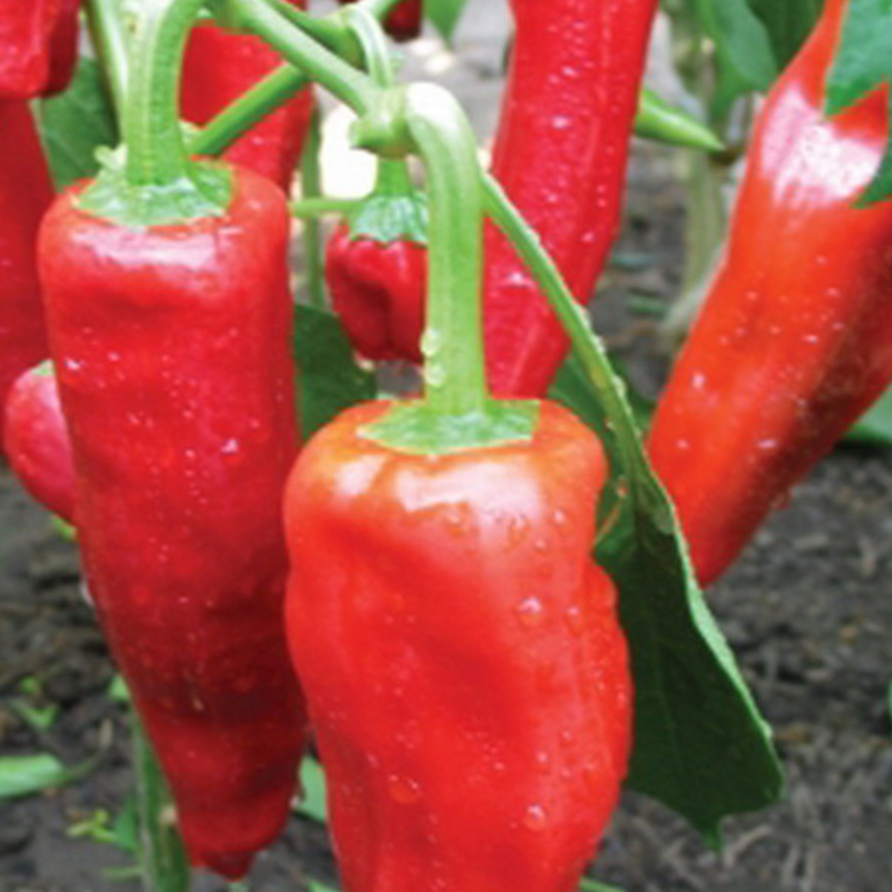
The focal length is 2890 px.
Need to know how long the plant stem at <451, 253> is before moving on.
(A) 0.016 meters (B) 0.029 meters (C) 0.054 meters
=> (C)
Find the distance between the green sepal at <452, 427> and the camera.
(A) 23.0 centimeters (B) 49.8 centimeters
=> (B)
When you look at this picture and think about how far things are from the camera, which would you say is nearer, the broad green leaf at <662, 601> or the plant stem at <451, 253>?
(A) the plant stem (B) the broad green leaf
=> (A)
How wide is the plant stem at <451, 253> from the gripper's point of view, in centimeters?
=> 0.8 centimeters
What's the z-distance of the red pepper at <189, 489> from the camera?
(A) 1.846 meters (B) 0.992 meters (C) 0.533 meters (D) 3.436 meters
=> (C)
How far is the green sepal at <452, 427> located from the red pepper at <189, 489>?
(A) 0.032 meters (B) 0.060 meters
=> (B)
